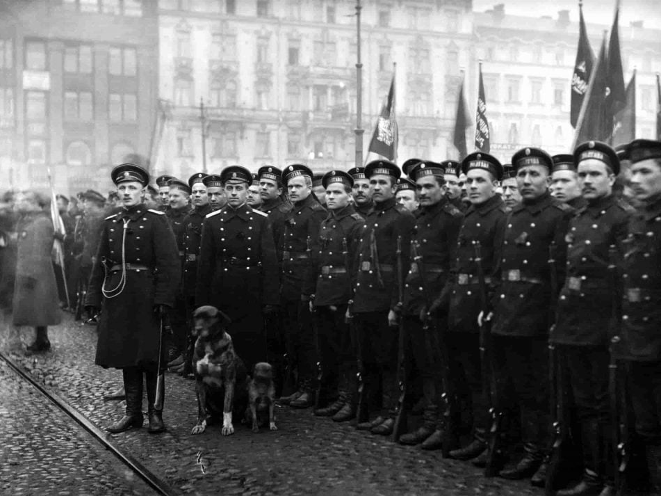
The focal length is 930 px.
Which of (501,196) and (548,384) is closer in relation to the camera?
(548,384)

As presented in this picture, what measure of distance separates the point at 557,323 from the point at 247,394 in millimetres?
3325

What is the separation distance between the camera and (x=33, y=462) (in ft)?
24.0

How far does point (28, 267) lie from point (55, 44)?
55.8 meters

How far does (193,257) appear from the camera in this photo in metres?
11.9

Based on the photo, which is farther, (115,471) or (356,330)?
(356,330)

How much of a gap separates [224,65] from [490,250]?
2125 inches

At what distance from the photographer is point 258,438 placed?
8.14 meters

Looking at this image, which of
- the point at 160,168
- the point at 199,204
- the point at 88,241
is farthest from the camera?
the point at 160,168

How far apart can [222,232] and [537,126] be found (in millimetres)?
45448

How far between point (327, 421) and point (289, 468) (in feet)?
6.39

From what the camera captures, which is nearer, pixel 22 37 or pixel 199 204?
pixel 199 204

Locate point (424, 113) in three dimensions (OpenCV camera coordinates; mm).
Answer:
(6263, -8954, 62131)

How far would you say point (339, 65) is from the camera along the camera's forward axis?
61.0m

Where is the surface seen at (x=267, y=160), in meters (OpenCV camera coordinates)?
(-4.25, -5.88, 62.58)

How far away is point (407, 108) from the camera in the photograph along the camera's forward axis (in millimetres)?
61979

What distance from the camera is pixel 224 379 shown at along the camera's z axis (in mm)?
8348

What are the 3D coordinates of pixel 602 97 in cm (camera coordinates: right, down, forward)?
(368, -204, 1259)

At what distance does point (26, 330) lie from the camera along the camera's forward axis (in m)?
16.4

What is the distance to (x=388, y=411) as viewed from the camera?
8.85 m

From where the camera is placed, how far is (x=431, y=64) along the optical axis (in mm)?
60942

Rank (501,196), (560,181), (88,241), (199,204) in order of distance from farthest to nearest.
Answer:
(88,241), (199,204), (501,196), (560,181)

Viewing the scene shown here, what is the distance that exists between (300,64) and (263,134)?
5275 millimetres
